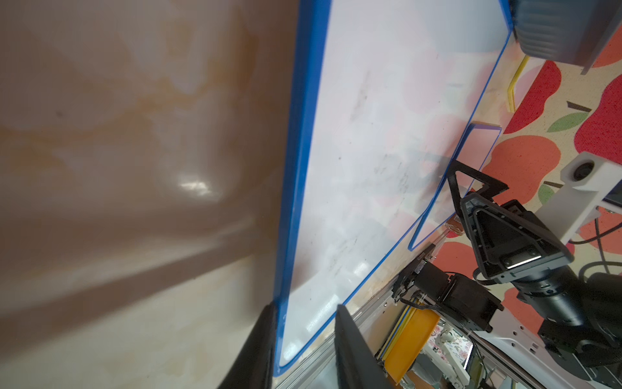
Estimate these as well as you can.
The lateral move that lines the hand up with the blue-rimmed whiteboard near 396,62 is 3.4 cm right.
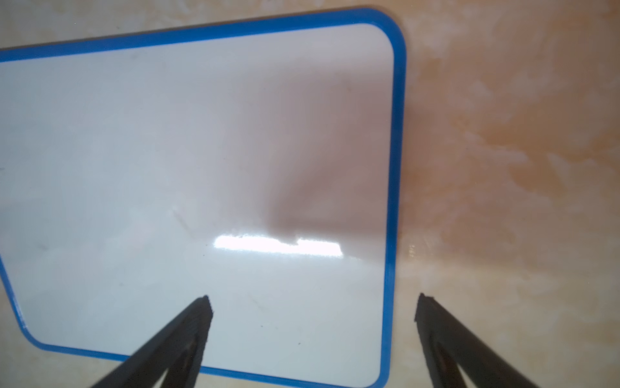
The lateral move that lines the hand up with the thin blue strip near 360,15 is 2.4 cm right.
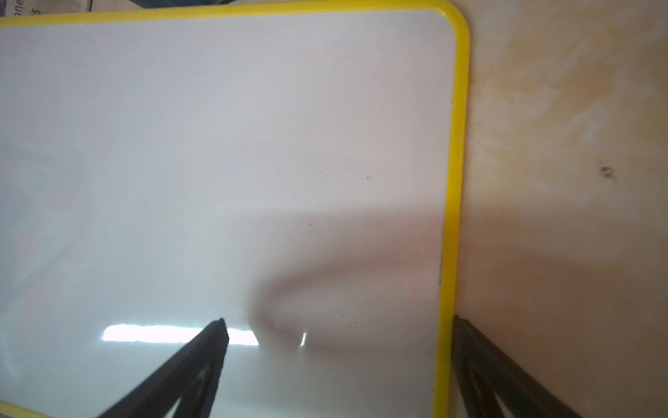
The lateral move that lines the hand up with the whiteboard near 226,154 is 5.4 cm left.
